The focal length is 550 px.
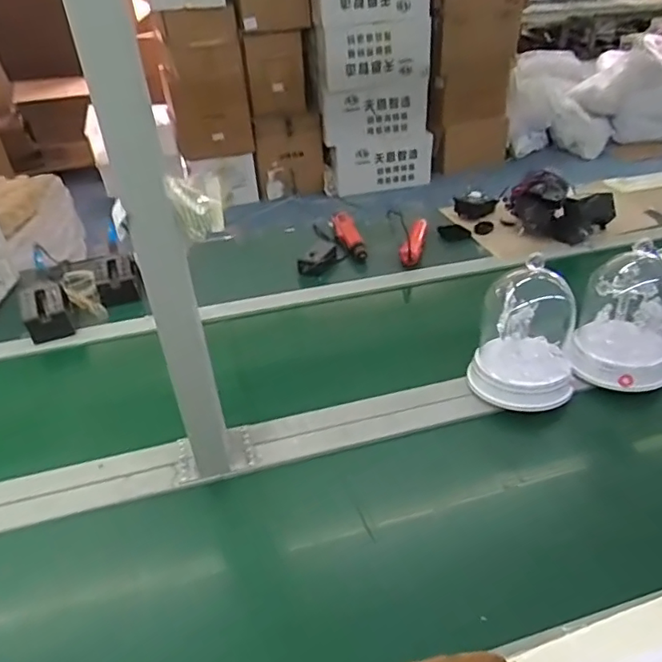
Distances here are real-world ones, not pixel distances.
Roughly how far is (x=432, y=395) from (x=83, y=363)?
2.019 ft

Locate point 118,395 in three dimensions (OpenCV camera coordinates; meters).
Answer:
(-0.384, 0.116, 1.011)

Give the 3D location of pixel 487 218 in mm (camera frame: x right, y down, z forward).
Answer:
(382, -273, 1335)

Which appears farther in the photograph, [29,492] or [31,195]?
[31,195]

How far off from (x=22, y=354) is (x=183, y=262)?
1.853ft

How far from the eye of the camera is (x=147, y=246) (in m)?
0.540

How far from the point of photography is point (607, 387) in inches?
31.86

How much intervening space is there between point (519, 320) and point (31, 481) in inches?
28.31

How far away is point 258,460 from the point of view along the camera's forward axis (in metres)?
0.747

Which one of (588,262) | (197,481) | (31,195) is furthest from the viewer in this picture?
(31,195)

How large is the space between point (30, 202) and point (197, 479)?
43.05 inches

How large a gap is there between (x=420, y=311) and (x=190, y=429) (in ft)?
2.265

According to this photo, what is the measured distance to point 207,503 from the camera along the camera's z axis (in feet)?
2.555

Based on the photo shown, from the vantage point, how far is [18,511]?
720 mm

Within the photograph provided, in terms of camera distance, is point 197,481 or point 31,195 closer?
point 197,481

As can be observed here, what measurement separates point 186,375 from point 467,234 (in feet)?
2.809

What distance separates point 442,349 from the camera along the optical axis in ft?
4.090

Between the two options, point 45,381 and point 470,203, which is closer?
point 45,381

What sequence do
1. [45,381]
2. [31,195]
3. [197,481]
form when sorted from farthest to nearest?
[31,195]
[45,381]
[197,481]

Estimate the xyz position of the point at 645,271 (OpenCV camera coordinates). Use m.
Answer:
(0.462, -0.087, 0.789)

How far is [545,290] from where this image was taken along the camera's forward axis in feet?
2.512

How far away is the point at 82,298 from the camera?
1094mm

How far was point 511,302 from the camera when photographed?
81.1 centimetres
